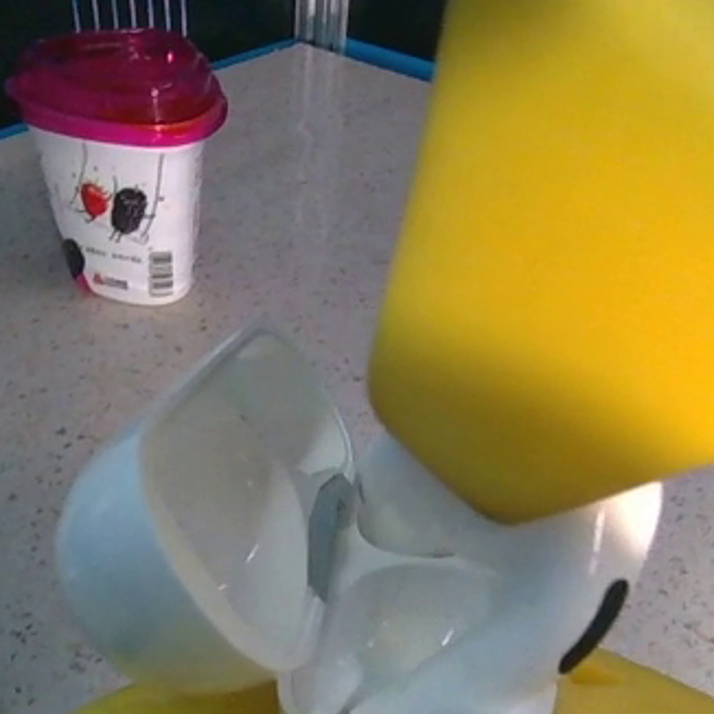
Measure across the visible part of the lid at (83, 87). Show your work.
Real size ~ 9.1 cm
Endpoints: (7, 87), (220, 87)
Size in the image = 220 - 7 = 213 px
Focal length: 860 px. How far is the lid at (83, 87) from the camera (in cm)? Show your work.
Depth = focal length * real size / size in the image = 860 * 9.1 / 213 = 36.7 cm
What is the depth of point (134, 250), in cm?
40.1
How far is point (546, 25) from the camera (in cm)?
3.4
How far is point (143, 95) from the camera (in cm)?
36.0
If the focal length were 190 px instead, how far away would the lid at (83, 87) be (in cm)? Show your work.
Depth = focal length * real size / size in the image = 190 * 9.1 / 213 = 8.1 cm
